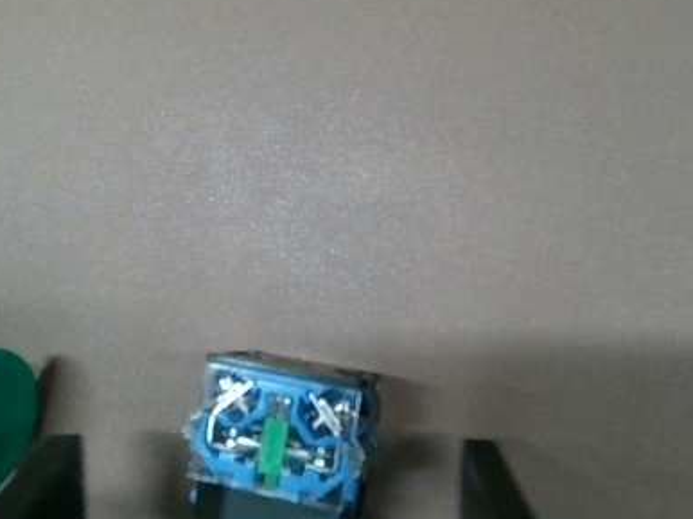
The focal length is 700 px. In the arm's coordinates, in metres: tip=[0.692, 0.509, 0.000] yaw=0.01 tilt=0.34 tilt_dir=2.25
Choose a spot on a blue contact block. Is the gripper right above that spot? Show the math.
Blue contact block: pixel (279, 446)
Where the gripper would land: (278, 458)
Offset right in the picture ≈ 0.009 m
Offset up in the picture ≈ 0.008 m
Picture right, in the arm's axes = (cos(yaw), sin(yaw)) = (cos(0.01), sin(0.01)) = (1.000, 0.010)
Picture up, in the arm's axes = (-sin(yaw), cos(yaw)) = (-0.010, 1.000)
Move = offset right × picture right + offset up × picture up = 0.009 × (1.000, 0.010) + 0.008 × (-0.010, 1.000) = (0.009, 0.008) m
Target = tip + move = (0.692, 0.509) + (0.009, 0.008) = (0.701, 0.517) m
Distance to move = √(0.009² + 0.008²) = 0.012 m
Lined up (within 0.02 m)? 0.012 < 0.02, so yes
